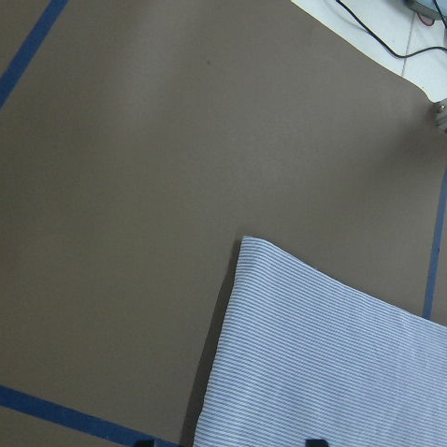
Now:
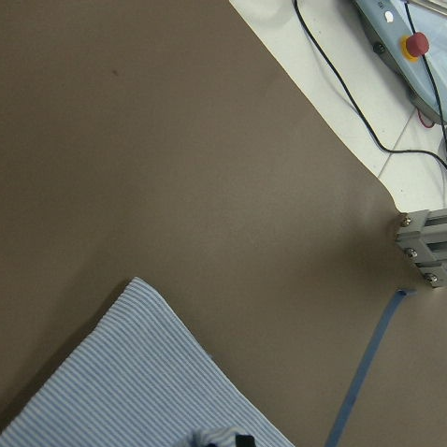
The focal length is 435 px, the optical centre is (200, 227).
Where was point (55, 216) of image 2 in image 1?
[210, 172]
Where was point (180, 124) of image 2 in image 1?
[262, 85]
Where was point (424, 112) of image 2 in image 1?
[423, 13]
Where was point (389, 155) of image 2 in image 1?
[404, 60]
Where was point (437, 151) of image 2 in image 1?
[443, 43]
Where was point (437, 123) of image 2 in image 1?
[437, 20]
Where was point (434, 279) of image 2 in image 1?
out of view
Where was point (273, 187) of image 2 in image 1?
[337, 111]
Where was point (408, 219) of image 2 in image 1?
[442, 105]
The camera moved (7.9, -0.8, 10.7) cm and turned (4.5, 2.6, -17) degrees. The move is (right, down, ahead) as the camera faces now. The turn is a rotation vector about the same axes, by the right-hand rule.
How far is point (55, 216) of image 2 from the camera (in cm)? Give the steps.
Same point in image 1: (210, 172)
Lens distortion: small
Corrected for the turn = (210, 172) rotated by (-4.5, -2.6, 17) degrees = (201, 208)
Disparity in x = 201 − 55 = 146 px
Pixels from centre = 201 − 200 = 1 px
Depth = (focal length × move right − pixels from centre × move ahead) / disparity = (435 × 7.9 − 1 × 10.7) / 146 = (3436.5 − 10.7) / 146 = 3425.8 / 146 = 23.5 cm
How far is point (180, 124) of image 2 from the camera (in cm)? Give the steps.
Same point in image 1: (262, 85)
Lens distortion: small
Corrected for the turn = (262, 85) rotated by (-4.5, -2.6, 17) degrees = (274, 143)
Disparity in x = 274 − 180 = 94 px
Pixels from centre = 274 − 200 = 74 px
Depth = (focal length × move right − pixels from centre × move ahead) / disparity = (435 × 7.9 − 74 × 10.7) / 94 = (3436.5 − 791.8) / 94 = 2644.7 / 94 = 28.1 cm
